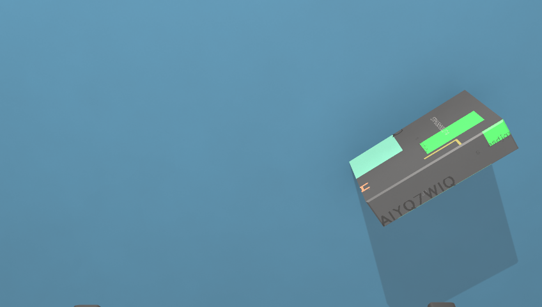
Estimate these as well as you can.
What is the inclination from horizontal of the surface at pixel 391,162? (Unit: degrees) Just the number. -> 90
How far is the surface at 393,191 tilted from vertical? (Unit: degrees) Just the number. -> 89
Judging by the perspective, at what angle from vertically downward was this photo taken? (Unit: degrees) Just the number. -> 24
